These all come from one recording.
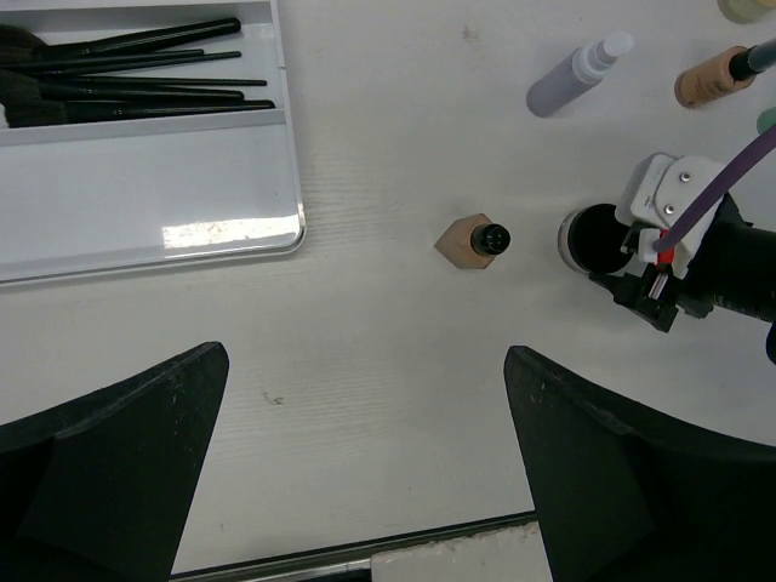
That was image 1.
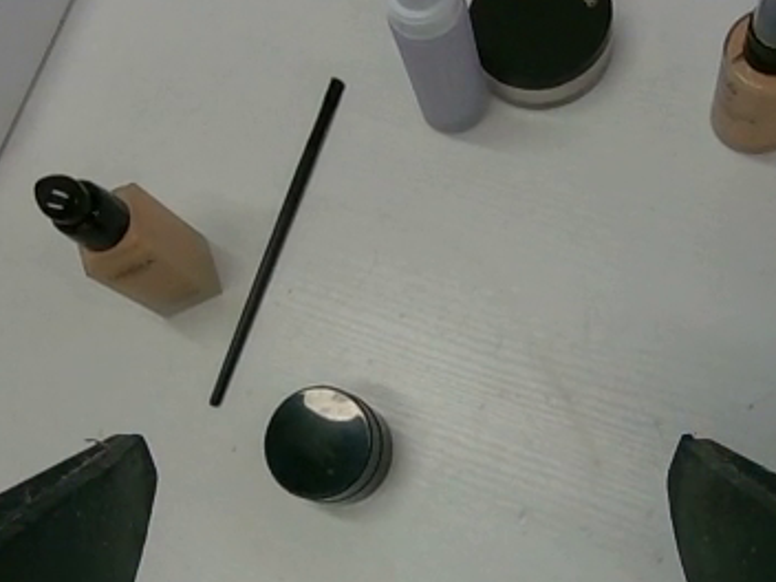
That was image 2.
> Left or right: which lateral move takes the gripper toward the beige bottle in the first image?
right
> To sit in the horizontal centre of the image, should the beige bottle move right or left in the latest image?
right
